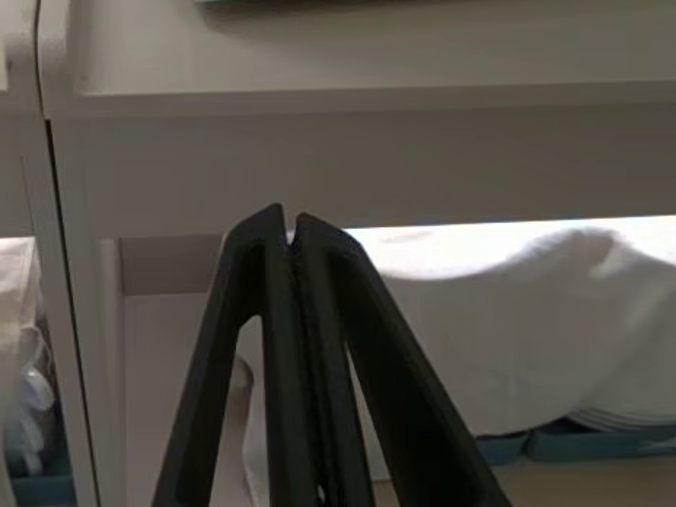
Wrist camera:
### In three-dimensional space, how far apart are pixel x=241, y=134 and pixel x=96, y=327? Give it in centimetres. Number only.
17.0

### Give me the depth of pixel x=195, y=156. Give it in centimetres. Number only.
49.8

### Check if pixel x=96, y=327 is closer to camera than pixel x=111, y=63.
no

